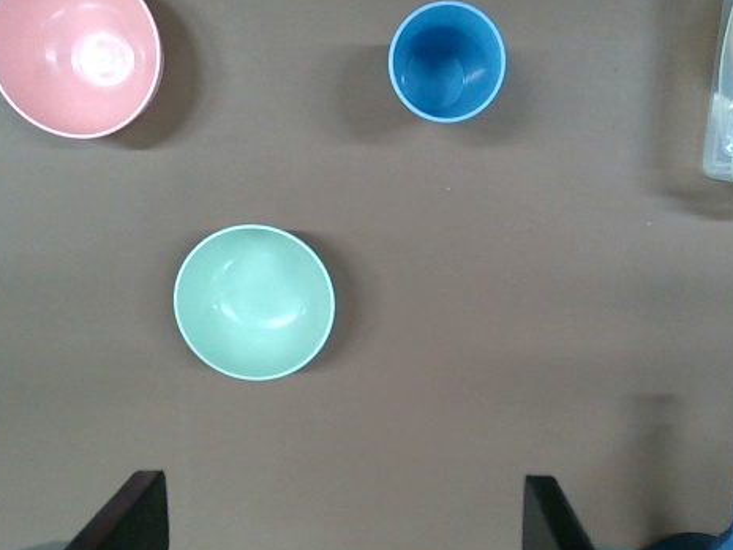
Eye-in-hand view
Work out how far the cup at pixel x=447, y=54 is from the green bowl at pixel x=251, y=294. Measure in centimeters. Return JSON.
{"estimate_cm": 27.5}
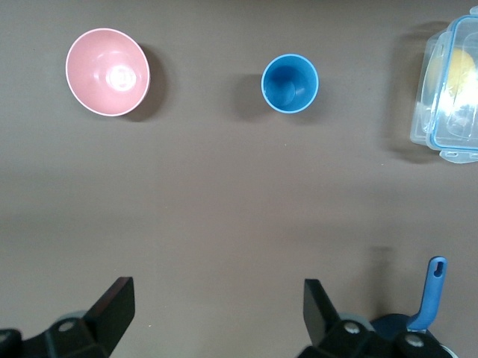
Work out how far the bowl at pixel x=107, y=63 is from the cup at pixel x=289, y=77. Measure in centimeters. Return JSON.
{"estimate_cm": 31.6}
